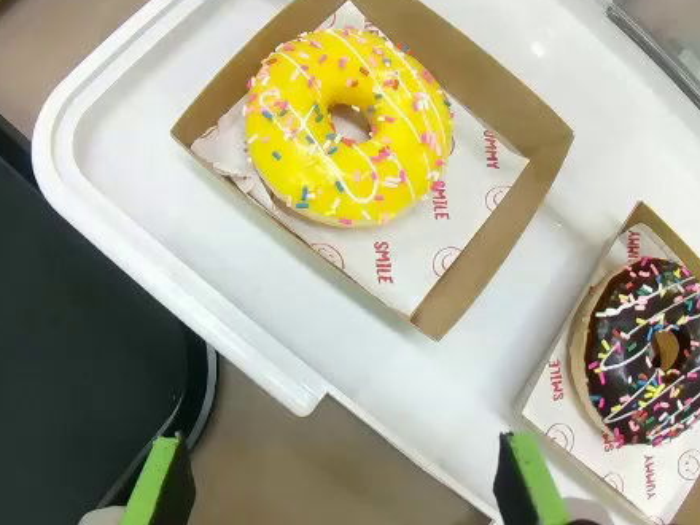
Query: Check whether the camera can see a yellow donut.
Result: Yes
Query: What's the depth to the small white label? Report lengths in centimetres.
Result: Not found
